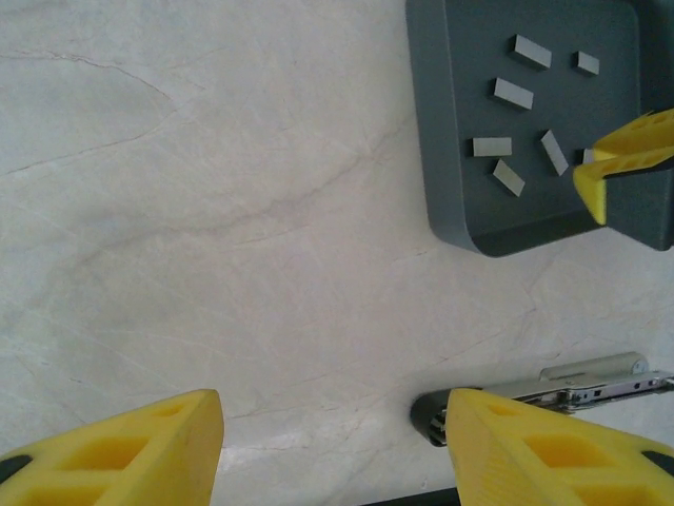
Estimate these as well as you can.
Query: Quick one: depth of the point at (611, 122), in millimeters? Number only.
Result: 352
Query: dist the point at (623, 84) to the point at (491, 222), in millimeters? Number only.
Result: 195
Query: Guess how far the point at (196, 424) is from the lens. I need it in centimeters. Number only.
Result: 7.7
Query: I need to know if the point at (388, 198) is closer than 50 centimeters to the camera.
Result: yes
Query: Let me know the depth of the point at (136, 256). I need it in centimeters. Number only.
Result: 20.0
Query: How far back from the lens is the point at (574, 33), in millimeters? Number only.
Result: 320
